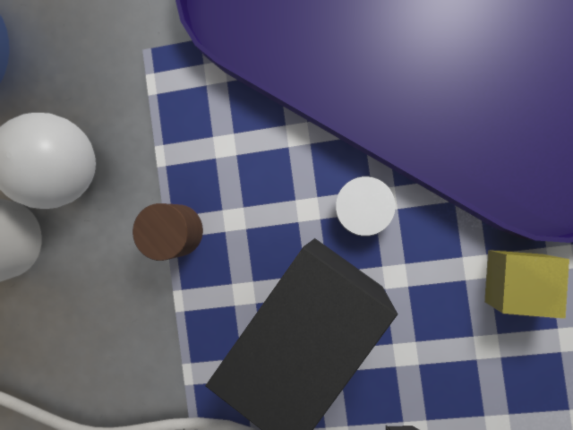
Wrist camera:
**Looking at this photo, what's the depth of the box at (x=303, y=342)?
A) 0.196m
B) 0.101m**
A)

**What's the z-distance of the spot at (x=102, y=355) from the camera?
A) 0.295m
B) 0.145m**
A)

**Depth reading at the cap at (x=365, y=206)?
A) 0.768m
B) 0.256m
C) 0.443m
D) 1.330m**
B)

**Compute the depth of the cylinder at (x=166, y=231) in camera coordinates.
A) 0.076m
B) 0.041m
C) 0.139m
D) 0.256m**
D)

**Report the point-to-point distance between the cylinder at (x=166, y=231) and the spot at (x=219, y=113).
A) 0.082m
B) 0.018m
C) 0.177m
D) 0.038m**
A)

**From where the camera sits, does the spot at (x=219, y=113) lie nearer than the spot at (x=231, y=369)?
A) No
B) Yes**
A)

